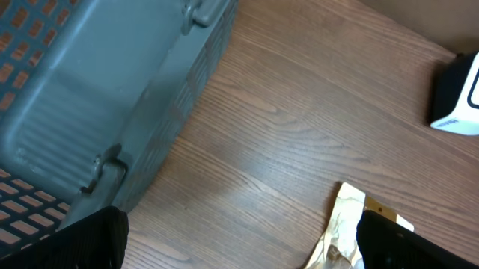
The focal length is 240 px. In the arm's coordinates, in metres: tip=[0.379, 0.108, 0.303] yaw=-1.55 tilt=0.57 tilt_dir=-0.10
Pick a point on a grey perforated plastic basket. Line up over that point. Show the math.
Grey perforated plastic basket: pixel (108, 62)
Where the gripper would land: (224, 175)
Offset right in the image ≈ -0.196 m
Offset up in the image ≈ 0.184 m
Image right, in the arm's axes = (cos(yaw), sin(yaw)) = (cos(-1.55), sin(-1.55)) = (0.021, -1.000)
Image up, in the arm's axes = (-sin(yaw), cos(yaw)) = (1.000, 0.021)
Move = offset right × image right + offset up × image up = -0.196 × (0.021, -1.000) + 0.184 × (1.000, 0.021) = (0.180, 0.200) m
New position = tip + move = (0.379, 0.108) + (0.180, 0.200) = (0.559, 0.308) m
Length of the move = √(0.180² + 0.200²) = 0.269 m
Lined up before moving (within 0.02 m)? 0.269 ≥ 0.02, so no
